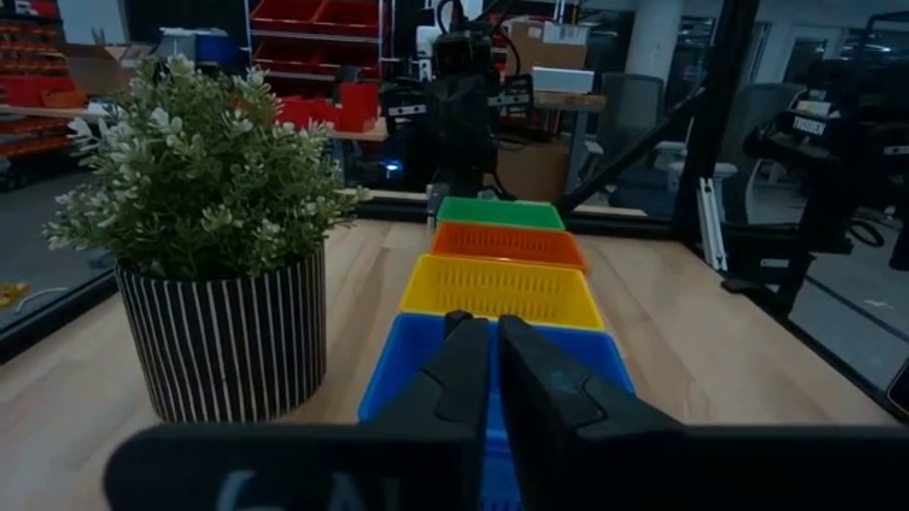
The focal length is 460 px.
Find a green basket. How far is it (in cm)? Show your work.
Pixel: (531, 215)
Edges: (439, 210), (559, 216)
Size in the image = √((559 − 439)² + (216 − 210)²) = 120 px
Real size ≈ 15.0 cm
Depth = focal length × real size / size in the image = 460 × 15.0 / 120 = 57.5 cm
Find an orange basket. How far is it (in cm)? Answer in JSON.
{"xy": [465, 240], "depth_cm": 49.9}
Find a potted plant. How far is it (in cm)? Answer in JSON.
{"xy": [213, 203], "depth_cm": 25.9}
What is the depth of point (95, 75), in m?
2.014
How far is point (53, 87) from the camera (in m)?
2.023
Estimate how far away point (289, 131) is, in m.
0.274
